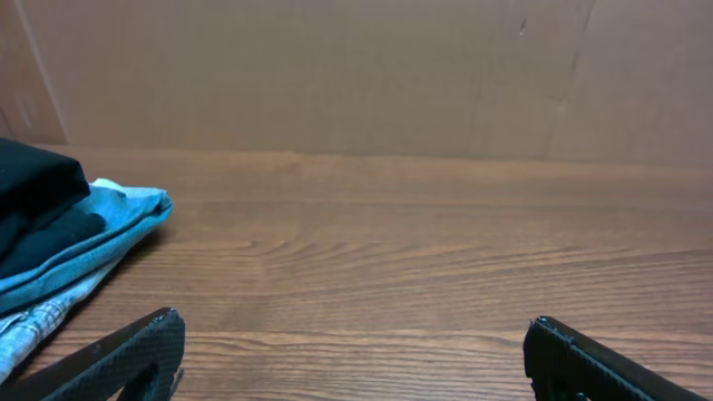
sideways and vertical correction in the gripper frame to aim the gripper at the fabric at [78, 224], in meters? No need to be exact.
Left: 0.23 m, then down: 0.07 m.
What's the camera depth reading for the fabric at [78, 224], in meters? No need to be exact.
Roughly 0.29 m.
